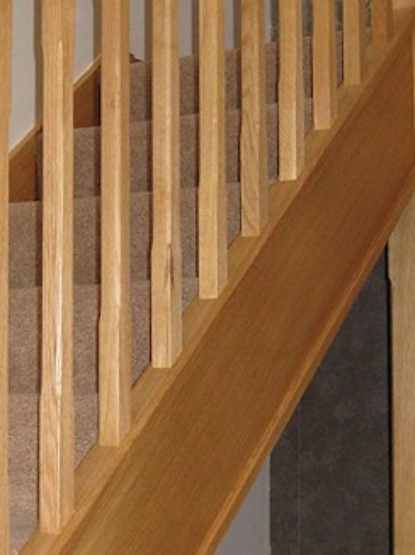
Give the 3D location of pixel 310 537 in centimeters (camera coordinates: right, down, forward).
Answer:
(31, 79, 406)

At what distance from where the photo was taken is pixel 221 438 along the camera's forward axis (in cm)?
201

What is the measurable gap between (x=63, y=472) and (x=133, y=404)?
212 mm

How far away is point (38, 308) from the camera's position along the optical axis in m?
2.41

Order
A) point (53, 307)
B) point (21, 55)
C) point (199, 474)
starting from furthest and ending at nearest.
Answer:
point (21, 55) → point (199, 474) → point (53, 307)

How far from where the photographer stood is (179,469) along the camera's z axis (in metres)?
1.89

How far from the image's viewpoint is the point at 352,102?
2.48 m

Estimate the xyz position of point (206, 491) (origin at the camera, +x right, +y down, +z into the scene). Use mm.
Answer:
(-2, 316, 1963)

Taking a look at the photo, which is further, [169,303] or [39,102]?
[39,102]

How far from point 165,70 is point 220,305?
36 cm

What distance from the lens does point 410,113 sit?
2.82 meters

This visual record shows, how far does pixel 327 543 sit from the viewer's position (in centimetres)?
403

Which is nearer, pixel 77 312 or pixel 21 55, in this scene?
pixel 77 312

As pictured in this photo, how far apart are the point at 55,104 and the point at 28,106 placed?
1.67m

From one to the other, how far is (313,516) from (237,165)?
61.4 inches

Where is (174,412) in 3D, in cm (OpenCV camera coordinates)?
(-5, 19, 187)

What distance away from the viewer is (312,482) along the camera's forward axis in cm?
405

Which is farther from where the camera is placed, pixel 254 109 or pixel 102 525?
pixel 254 109

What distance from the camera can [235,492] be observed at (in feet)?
6.68

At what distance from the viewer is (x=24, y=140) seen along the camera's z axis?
323cm

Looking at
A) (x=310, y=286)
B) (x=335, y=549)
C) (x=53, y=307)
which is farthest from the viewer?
(x=335, y=549)

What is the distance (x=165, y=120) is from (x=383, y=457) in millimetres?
2244

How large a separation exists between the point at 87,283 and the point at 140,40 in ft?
4.11
